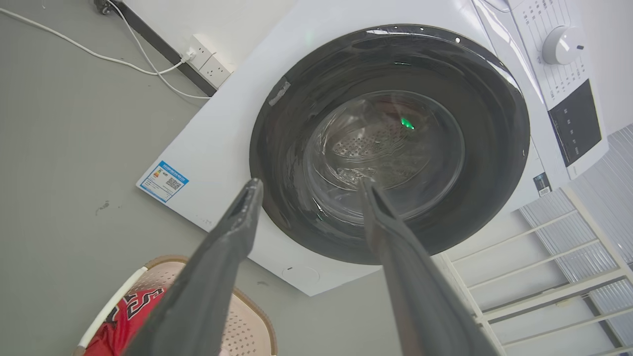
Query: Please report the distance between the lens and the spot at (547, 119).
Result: 44.8 cm
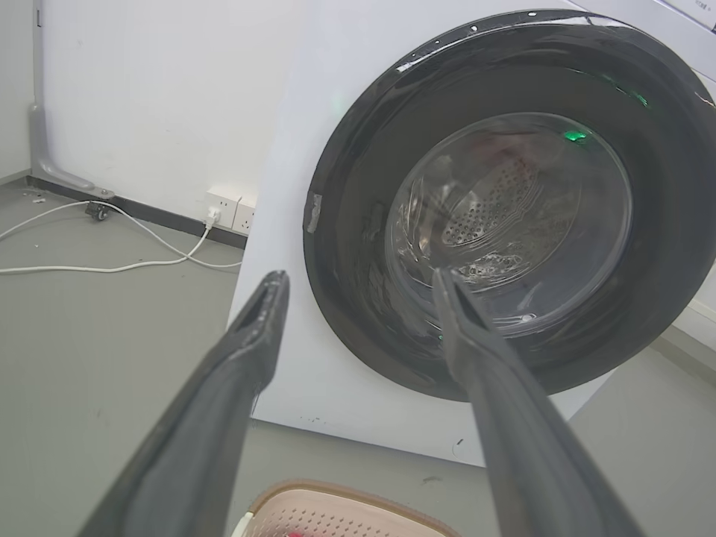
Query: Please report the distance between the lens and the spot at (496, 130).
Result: 41.2 cm
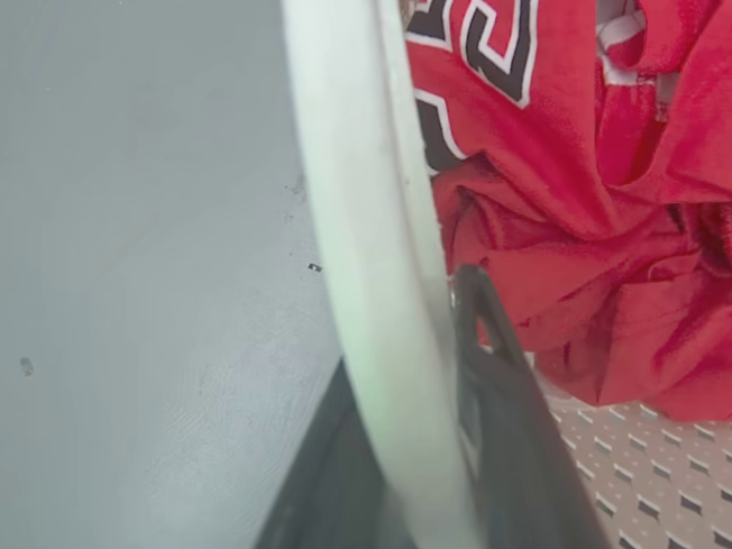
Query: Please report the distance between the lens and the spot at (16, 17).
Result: 45.7 cm
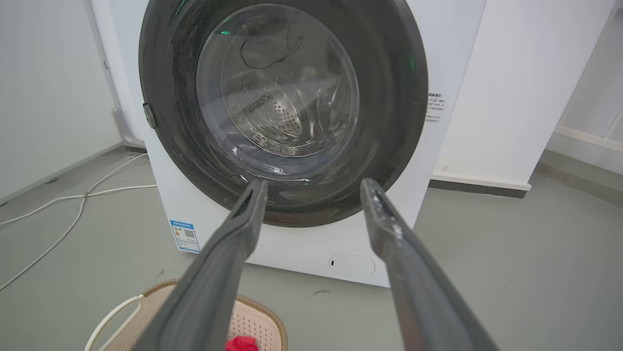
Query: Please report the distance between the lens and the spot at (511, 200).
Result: 104.6 cm
